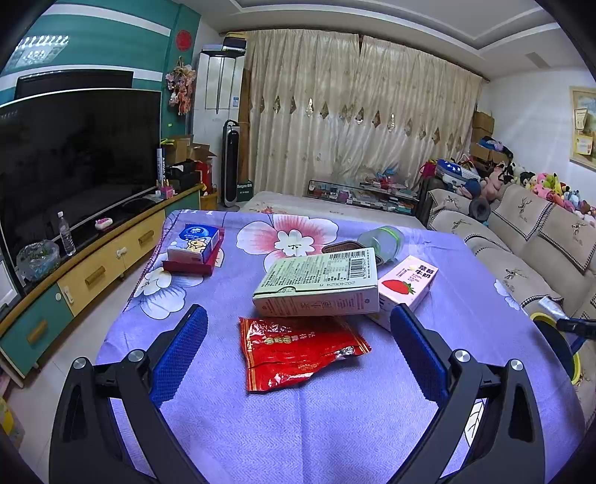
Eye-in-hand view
depth offset the red box at [189, 267] relative to the pale green carton at [320, 282]:
6.2 centimetres.
farthest of the purple flowered tablecloth at [335, 427] and the red snack wrapper at [298, 352]:
The red snack wrapper.
the pink strawberry milk box at [408, 285] distance from lens:
23.4 centimetres.
straight-line distance the red snack wrapper at [298, 352] to the red box at [189, 267]:
17.1 centimetres.
distance from camera to the spot at [425, 202]:
213.0 centimetres.
d(the spot at [425, 202], the purple flowered tablecloth at [335, 427]):
248.5 centimetres.
